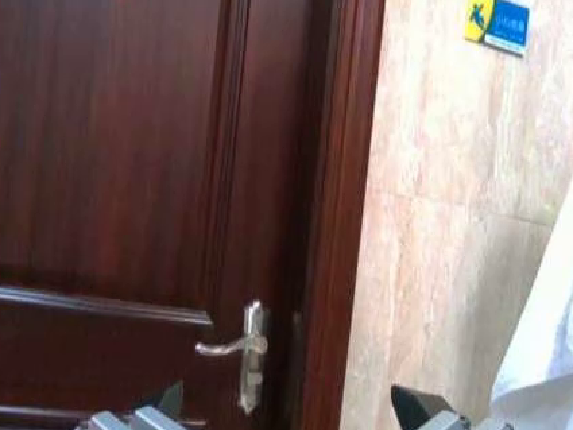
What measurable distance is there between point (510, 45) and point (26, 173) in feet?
2.597

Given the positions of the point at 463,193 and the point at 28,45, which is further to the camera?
the point at 463,193

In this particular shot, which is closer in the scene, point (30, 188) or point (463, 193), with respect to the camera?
point (30, 188)

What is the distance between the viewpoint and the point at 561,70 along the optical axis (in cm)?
79.6

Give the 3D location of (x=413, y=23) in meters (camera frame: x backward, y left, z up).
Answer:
(-0.716, -0.200, 0.227)

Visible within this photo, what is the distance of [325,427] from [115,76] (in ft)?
1.695

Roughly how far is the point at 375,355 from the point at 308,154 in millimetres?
265

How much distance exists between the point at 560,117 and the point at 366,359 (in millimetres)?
472

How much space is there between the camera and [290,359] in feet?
2.298

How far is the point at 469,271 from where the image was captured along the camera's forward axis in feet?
2.436

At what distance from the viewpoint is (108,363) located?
668 mm

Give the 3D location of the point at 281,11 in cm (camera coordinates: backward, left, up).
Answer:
(-74.6, 1.0, 25.4)

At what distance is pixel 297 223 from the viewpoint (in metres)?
0.729

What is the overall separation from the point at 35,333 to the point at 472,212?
71.0 centimetres

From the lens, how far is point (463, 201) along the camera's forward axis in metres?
0.740

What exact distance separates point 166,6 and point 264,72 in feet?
0.569

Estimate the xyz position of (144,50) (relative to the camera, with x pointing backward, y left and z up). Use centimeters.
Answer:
(-69.0, 22.2, 19.4)

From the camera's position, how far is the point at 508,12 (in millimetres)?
765

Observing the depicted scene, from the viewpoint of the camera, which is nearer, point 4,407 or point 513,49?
point 4,407

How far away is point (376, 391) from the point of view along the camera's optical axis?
27.38 inches

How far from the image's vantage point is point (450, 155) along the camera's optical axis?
73.4cm
